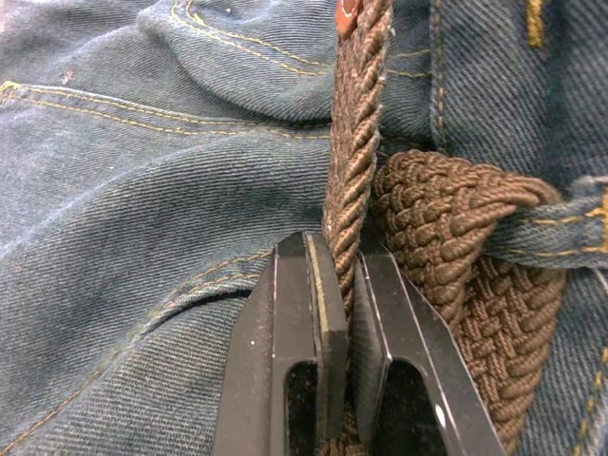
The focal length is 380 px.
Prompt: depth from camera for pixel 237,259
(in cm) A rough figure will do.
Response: 10 centimetres

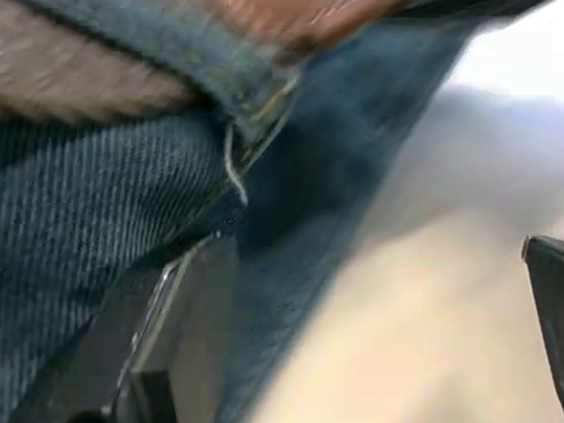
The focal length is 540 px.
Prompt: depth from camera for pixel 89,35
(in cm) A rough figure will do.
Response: 9 centimetres

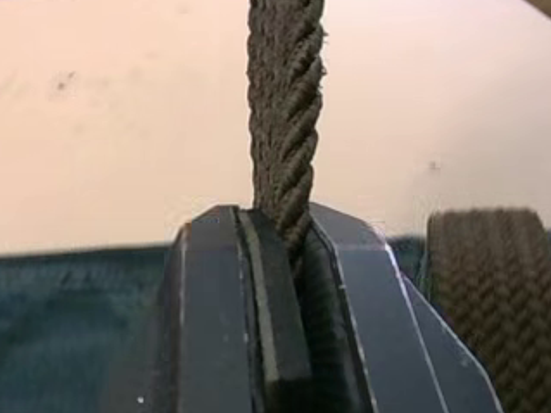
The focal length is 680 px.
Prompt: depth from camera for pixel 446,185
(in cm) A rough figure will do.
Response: 30 centimetres

